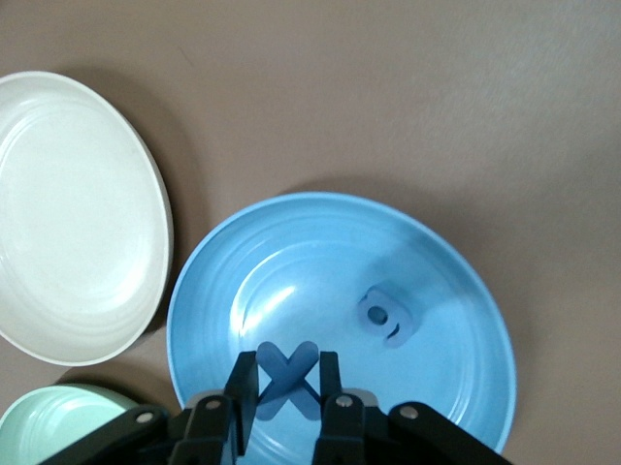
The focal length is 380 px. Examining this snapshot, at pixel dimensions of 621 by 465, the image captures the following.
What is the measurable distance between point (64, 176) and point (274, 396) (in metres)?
0.230

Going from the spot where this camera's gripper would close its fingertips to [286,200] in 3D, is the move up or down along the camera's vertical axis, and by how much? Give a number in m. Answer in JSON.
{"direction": "up", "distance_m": 0.078}

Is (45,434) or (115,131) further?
(45,434)

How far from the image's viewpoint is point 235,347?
246mm

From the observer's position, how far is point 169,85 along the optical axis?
0.238 metres

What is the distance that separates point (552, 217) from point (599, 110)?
0.175 ft

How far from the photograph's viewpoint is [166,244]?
9.04 inches

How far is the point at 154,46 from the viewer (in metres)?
0.236

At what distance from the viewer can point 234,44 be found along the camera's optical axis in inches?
8.71

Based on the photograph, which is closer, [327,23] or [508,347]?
[508,347]

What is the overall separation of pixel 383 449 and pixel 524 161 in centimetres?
15.5

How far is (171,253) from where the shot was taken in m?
0.234

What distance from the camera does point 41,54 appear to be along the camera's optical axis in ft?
0.862

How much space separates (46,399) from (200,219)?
0.202m

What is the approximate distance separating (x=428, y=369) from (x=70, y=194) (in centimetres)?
27.0

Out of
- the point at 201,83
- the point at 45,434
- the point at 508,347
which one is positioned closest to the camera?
the point at 508,347

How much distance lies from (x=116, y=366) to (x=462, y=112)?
29.8 cm

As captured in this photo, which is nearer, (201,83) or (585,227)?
(585,227)

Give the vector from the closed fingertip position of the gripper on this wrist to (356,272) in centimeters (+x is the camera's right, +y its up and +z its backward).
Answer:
(3.6, 3.8, -5.2)

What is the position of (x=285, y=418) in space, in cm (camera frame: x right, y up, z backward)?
(-1.7, -12.1, -24.3)

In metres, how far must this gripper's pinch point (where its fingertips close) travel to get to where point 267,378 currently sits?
0.060

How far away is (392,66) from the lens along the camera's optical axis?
7.82 inches

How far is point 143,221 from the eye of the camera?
0.255 meters

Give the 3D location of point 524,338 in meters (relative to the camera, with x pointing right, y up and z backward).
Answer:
(0.115, -0.057, -0.201)

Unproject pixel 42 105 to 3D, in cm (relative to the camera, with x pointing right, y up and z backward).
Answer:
(-18.5, 8.9, -25.5)

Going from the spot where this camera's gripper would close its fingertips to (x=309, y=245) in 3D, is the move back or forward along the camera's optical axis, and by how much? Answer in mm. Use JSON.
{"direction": "forward", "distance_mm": 57}

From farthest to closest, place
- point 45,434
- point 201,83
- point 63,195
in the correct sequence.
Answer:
1. point 45,434
2. point 63,195
3. point 201,83
